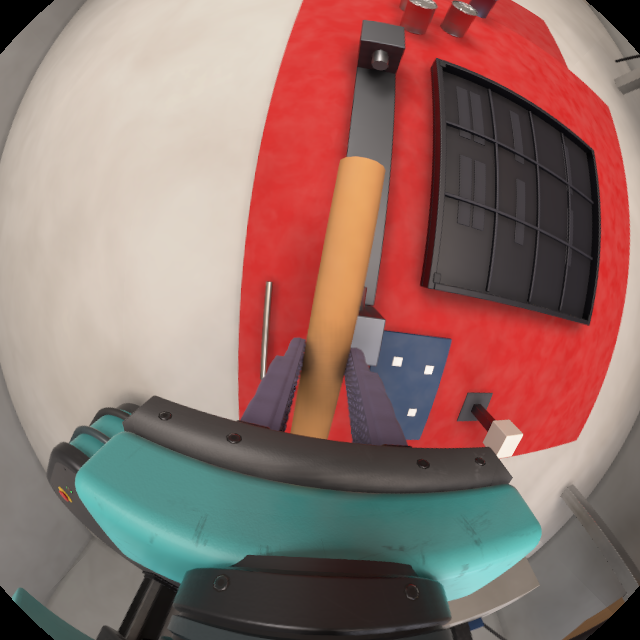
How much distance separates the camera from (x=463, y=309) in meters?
0.390

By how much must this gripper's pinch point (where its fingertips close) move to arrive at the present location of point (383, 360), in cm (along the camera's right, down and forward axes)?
(10.2, 3.8, 20.1)

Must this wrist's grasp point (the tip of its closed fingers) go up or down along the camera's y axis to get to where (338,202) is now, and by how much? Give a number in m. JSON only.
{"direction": "up", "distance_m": 0.112}

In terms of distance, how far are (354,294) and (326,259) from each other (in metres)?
0.032

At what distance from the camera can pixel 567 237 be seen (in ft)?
1.071

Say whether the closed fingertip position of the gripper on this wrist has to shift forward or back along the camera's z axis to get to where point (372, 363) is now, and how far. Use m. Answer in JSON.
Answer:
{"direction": "forward", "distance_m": 0.091}

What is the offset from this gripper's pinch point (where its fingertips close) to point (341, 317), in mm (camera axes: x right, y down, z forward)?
(11, -32, -30)

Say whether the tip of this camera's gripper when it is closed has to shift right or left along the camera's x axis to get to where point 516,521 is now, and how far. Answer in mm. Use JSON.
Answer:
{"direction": "right", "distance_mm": 49}

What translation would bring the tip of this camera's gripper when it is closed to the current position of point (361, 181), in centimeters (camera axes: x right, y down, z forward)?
(2.4, -12.5, -5.3)

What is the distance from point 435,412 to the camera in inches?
17.23

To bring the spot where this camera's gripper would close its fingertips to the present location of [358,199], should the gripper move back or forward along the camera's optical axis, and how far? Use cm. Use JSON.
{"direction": "back", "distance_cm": 5.0}

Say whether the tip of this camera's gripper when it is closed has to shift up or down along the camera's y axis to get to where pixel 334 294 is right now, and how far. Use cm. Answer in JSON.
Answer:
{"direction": "up", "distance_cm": 4.8}

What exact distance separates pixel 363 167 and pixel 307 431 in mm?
211

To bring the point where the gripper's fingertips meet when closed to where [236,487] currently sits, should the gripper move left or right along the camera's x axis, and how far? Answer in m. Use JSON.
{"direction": "left", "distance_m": 0.024}

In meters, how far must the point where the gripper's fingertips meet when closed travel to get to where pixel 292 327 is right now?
0.210

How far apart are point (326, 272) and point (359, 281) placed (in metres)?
0.024

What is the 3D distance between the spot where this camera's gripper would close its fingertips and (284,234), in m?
0.244

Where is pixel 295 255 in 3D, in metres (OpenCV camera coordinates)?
(-0.038, -0.101, 0.382)

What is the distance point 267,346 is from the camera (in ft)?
1.343

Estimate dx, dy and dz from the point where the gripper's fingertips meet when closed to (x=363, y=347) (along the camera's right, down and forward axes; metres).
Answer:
(0.047, 0.002, 0.087)
